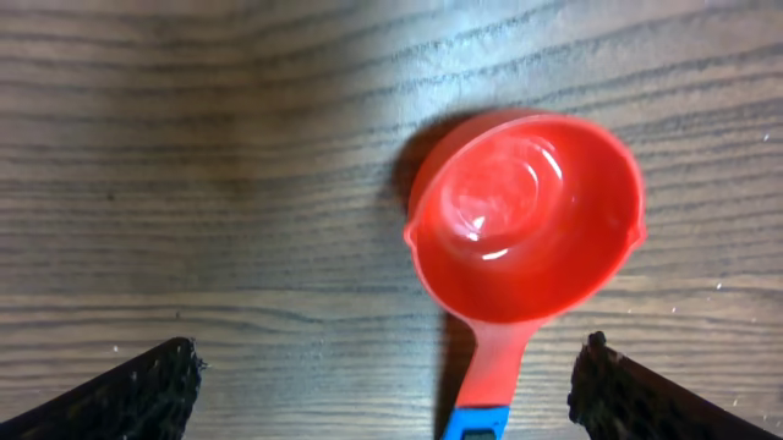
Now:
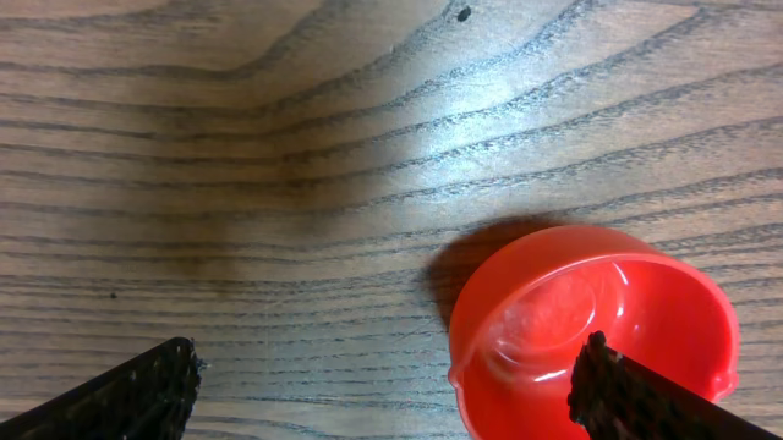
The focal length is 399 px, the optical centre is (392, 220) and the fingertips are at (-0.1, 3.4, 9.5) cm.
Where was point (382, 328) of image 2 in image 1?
[352, 219]
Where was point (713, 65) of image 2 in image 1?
out of view
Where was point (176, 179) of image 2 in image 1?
[159, 85]
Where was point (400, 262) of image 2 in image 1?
[365, 157]
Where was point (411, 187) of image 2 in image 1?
[371, 87]
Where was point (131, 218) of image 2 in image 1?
[120, 124]
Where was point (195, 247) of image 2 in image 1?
[181, 150]
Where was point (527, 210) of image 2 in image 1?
[476, 105]
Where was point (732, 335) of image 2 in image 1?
[639, 191]
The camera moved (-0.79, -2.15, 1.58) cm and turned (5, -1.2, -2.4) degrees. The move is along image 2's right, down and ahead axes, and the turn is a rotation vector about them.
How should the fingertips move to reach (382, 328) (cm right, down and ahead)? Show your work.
Same point in image 1: (352, 219)
Lens distortion: small
With the camera's turn undone = (352, 219) rotated by (-5, 1.2, 2.4) degrees = (360, 252)
Disparity in y = 252 - 328 = -76 px
Pixels from centre = 252 - 220 = 32 px
Depth = (focal length × move down - pixels from centre × move ahead) / disparity = (399 × (-2.15) - 32 × 1.58) / (-76) = (-857.85 - 50.56) / (-76) = -908.41 / (-76) = 12.0 cm
Right of the camera = (x - centre x) × depth / focal length = (382 - 392) × 12.0 / 399 = -0.3 cm
Down from the camera = (y - centre y) × depth / focal length = (328 - 220) × 12.0 / 399 = 3.2 cm
From the fingertips = (right, down, depth) - fingertips = (-0.3, 3.2, 12.0) - (-0.1, 3.4, 9.5) = (-0.2, -0.2, 2.5) cm
Between the fingers? no
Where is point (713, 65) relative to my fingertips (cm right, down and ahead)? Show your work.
Same point in image 1: out of view, so can't triangulate
Depth by eye ≈ 10.6 cm
Right of the camera ≈ 8.7 cm
Down from the camera ≈ -4.2 cm
From the fingertips = (right, down, depth) - fingertips = (8.7, -4.2, 10.6) - (-0.1, 3.4, 9.5) = (8.8, -7.6, 1.1) cm
Between the fingers? no
